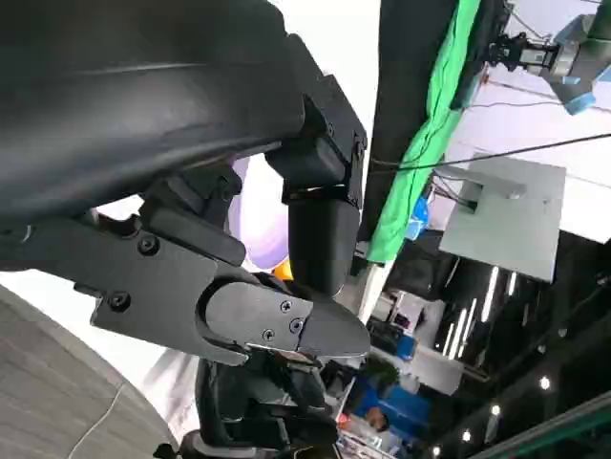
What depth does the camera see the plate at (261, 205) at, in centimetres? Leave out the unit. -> 37.2
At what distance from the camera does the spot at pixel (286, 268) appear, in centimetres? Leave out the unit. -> 46.3
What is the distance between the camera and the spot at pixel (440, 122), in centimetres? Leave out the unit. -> 82.9
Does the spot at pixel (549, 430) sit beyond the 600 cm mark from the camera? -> No
